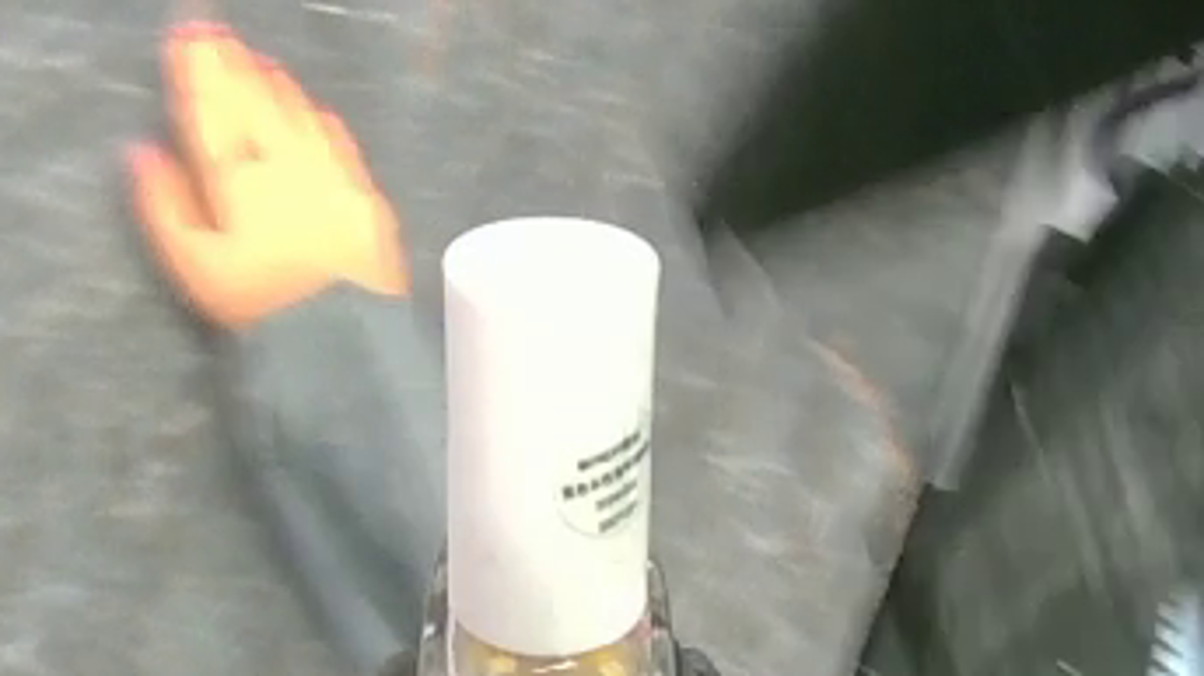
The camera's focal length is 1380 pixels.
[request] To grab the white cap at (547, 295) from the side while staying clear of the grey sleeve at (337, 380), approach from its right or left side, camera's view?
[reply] right
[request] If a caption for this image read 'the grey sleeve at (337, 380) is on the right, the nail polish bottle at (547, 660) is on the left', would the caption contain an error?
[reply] yes
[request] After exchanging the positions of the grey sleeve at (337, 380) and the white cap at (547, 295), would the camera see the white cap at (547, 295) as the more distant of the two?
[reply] yes
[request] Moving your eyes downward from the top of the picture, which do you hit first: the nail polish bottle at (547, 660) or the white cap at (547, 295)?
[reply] the white cap
